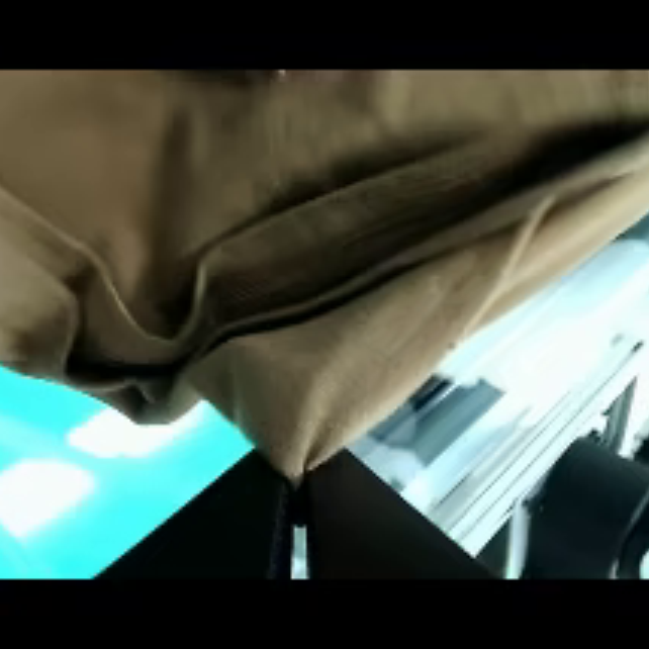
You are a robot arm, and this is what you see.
Q1. When you look at this photo, can you tell me which of the two, the spot at x=13, y=514 or the spot at x=474, y=386, is positioned farther away from the camera that took it? Answer in a sentence.
A1. I think the spot at x=474, y=386.

Q2. What's the distance from my viewpoint to the spot at x=498, y=471? Tell me briefly.
A2. Roughly 22.3 inches from the viewpoint.

Q3. Verify: the spot at x=595, y=444 has smaller depth from the camera than the spot at x=447, y=480. (yes/no)
A3. no

Q4. What's the camera's distance to the spot at x=638, y=544? Answer in a sentence.
A4. I'd say 22.0 inches.

